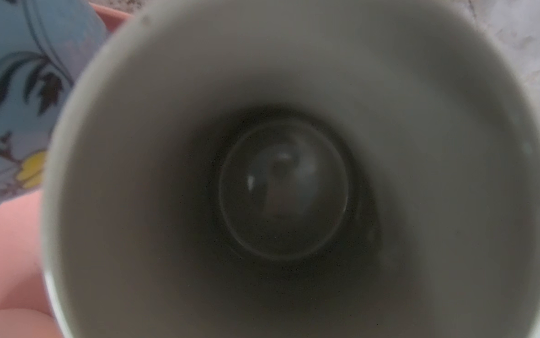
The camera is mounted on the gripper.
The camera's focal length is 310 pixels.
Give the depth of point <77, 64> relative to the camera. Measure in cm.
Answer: 8 centimeters
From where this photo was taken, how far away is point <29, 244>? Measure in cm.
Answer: 16 centimeters
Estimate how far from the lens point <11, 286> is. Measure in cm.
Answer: 16 centimeters
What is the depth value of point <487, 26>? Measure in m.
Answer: 0.16 meters
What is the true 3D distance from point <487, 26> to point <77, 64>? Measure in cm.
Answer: 18 centimeters
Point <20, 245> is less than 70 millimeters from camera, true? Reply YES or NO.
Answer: NO
